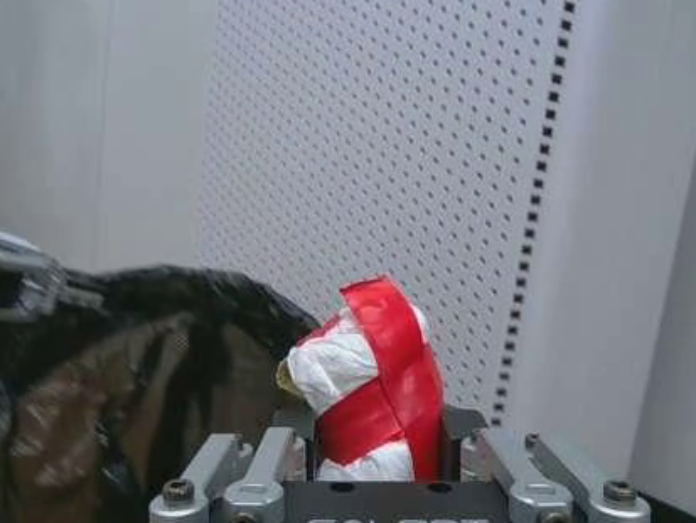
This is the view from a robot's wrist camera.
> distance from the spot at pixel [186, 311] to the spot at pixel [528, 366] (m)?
0.337
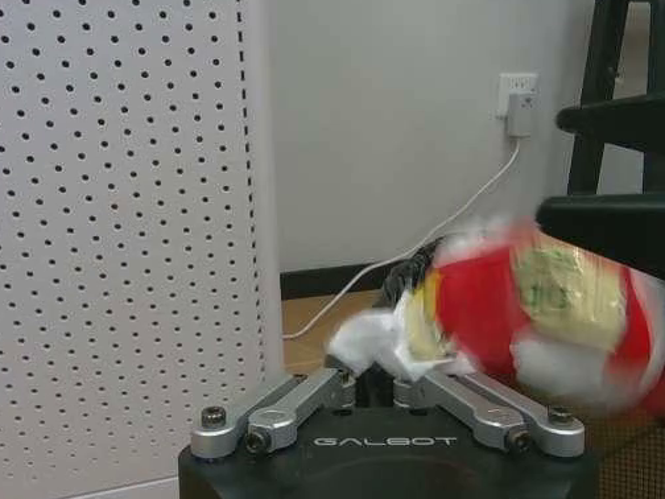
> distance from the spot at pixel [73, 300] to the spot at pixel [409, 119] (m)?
0.739
